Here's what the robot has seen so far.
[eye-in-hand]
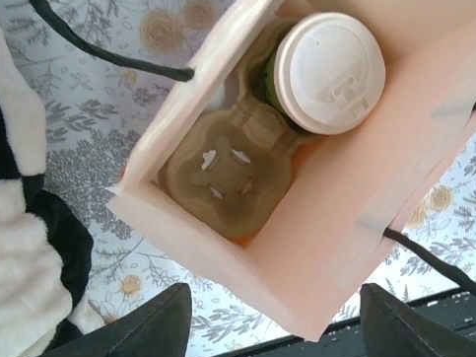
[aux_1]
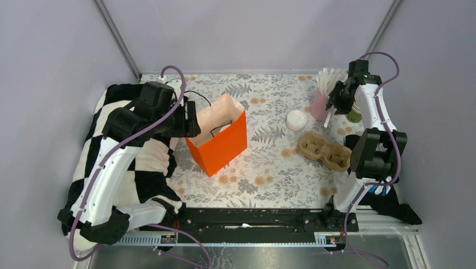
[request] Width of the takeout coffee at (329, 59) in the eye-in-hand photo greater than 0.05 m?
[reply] Yes
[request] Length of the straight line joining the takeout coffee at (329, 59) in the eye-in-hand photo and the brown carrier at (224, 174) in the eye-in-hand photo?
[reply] Around 0.150 m
